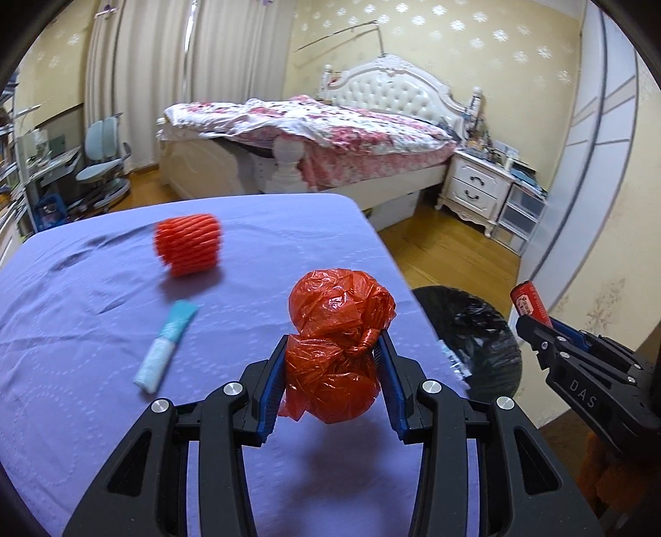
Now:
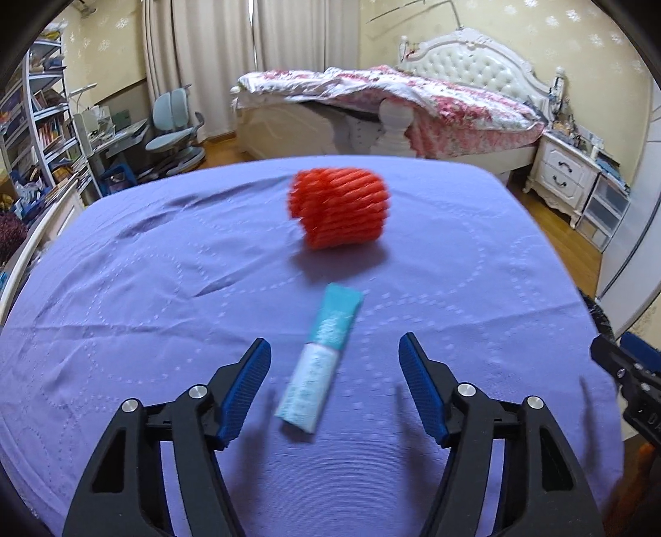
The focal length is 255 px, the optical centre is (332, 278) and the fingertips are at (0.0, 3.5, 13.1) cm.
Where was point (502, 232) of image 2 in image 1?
[336, 250]
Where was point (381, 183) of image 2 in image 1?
[216, 224]
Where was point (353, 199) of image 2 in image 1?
[190, 239]
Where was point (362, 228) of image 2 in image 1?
[200, 260]
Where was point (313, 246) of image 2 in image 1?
[173, 275]
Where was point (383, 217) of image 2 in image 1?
[216, 249]
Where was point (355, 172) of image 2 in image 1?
[196, 218]
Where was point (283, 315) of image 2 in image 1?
[150, 322]
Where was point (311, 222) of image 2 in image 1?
[166, 258]
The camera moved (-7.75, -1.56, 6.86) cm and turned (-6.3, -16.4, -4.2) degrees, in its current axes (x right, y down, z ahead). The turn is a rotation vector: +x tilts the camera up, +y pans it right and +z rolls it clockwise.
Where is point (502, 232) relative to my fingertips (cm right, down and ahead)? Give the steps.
In image 1: (336, 250)
Lens distortion: too large to triangulate
Depth by eye ~ 20.3 cm
Right of the camera ~ 16.5 cm
Down from the camera ~ -4.4 cm
Offset = (right, down, depth) - fingertips = (16.5, -4.4, 20.3) - (0.0, 3.5, 13.1) = (16.5, -7.9, 7.2) cm
Between the fingers? no
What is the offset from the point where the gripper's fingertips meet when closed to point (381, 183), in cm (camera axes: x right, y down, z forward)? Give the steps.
In image 1: (216, 224)
Lens distortion: too large to triangulate
Depth by eye ~ 17.4 cm
Right of the camera ~ 3.6 cm
Down from the camera ~ -6.9 cm
Offset = (right, down, depth) - fingertips = (3.6, -6.9, 17.4) - (0.0, 3.5, 13.1) = (3.6, -10.4, 4.3) cm
Between the fingers? no
